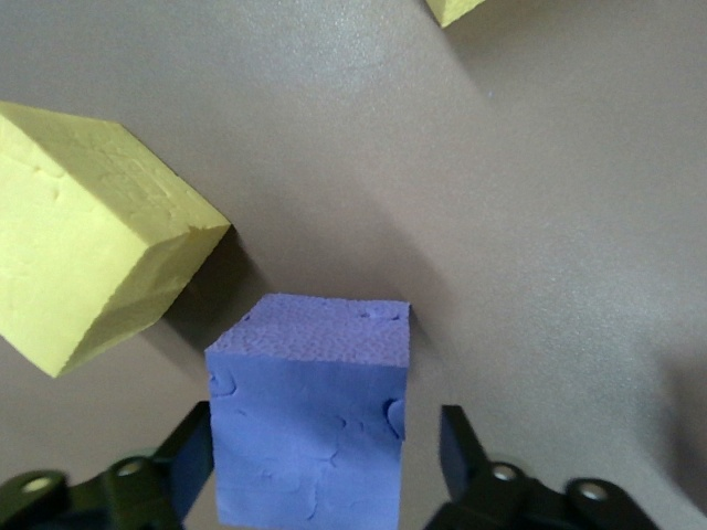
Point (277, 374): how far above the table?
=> about 2.4 inches
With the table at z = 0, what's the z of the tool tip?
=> about 1.0 inches
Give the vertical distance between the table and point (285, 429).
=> about 2.4 inches
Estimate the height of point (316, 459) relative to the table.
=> about 2.4 inches
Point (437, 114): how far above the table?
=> about 0.0 inches
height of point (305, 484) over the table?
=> about 2.4 inches
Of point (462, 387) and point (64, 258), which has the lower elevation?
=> point (462, 387)
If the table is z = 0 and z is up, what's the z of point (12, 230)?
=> about 2.3 inches
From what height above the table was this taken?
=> about 6.7 inches
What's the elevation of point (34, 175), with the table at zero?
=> about 2.3 inches
